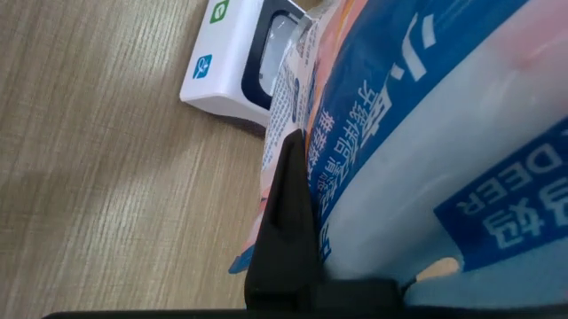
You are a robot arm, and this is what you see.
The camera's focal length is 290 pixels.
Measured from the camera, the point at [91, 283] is seventeen centimetres away.
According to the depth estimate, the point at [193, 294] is twenty-two centimetres from the camera.
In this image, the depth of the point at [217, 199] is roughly twenty-three centimetres.
